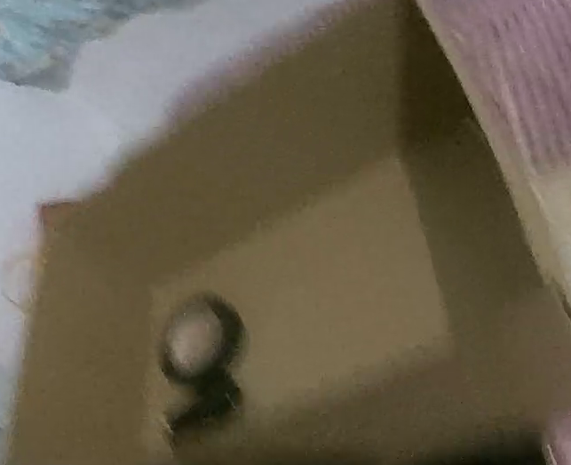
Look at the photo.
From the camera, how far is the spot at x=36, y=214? approx. 101.7 centimetres
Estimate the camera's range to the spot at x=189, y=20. approx. 106.8 centimetres
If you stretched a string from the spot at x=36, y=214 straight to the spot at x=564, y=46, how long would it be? approx. 86.9 centimetres
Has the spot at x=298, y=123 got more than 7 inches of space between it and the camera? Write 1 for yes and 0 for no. 1
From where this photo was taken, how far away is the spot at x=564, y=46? approx. 38.8 centimetres
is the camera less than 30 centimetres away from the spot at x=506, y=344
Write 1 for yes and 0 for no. 1
